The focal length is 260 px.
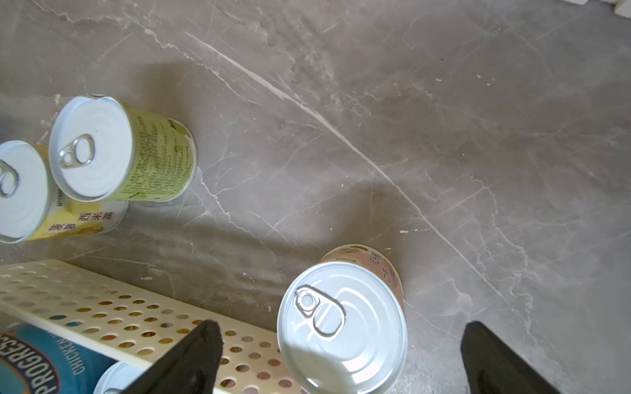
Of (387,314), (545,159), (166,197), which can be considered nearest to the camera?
(387,314)

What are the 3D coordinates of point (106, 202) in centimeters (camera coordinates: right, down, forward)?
(-18.9, 0.4, 25.4)

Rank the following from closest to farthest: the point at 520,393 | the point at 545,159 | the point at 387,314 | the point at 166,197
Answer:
1. the point at 520,393
2. the point at 387,314
3. the point at 545,159
4. the point at 166,197

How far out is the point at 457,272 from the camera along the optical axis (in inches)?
7.45

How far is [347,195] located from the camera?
0.701 ft

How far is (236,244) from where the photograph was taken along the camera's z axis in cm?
24.1

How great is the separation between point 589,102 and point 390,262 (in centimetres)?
17.9

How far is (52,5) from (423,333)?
0.49 metres

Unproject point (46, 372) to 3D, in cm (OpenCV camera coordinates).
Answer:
(-16.5, 10.0, 17.9)

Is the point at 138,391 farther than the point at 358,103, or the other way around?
the point at 358,103

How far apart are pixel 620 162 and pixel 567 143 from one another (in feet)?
0.11

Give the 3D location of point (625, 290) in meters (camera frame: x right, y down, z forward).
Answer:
(0.210, 0.060, 0.160)

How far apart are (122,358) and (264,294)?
0.318 ft

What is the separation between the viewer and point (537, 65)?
0.18 m

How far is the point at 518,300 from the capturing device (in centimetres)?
17.8

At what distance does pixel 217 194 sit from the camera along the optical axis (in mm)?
247

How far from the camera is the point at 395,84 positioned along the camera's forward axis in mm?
205

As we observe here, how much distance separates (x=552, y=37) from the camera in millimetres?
174

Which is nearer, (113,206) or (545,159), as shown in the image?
(545,159)

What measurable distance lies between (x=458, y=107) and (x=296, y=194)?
0.479 ft

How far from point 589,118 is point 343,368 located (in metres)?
0.23

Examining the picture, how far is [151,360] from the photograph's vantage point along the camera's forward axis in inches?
6.48

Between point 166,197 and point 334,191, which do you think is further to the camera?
point 166,197
